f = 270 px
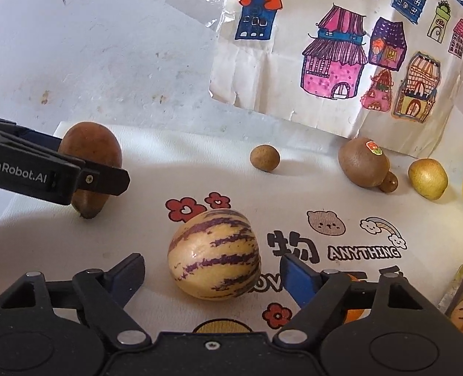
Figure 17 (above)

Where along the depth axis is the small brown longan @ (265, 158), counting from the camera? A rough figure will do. About 27cm.
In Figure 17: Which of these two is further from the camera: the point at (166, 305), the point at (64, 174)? The point at (166, 305).
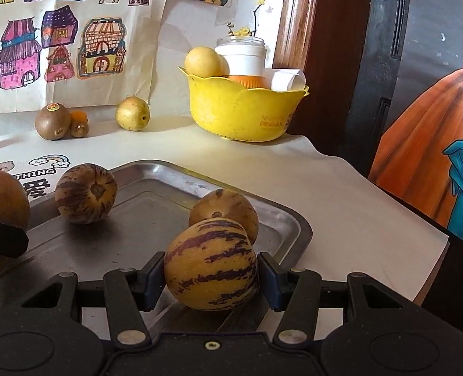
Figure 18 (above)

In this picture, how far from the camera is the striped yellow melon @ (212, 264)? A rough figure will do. About 11cm.
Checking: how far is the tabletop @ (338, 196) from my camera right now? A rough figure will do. About 33cm.
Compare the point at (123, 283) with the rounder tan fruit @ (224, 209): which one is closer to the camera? The point at (123, 283).
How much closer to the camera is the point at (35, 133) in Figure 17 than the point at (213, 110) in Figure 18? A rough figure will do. 21cm.
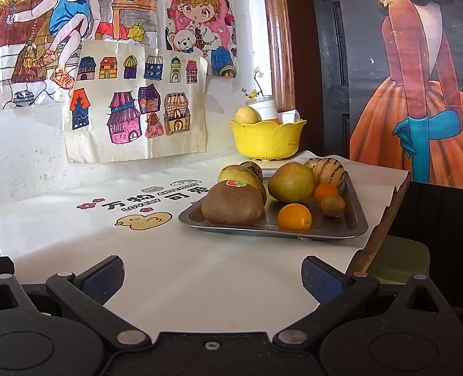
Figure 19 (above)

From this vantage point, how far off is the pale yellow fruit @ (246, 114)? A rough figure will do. About 64cm.
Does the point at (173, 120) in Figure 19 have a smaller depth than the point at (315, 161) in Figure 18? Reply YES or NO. NO.
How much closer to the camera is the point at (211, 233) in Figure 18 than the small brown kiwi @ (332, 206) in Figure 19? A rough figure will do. 19cm.
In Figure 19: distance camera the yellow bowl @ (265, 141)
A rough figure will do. About 66cm.
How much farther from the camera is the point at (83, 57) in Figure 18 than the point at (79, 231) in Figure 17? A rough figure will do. 18cm.
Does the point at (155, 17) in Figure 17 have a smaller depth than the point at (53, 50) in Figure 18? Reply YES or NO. YES.
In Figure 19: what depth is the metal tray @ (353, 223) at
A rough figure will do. About 27cm.
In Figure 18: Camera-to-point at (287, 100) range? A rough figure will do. About 38cm.
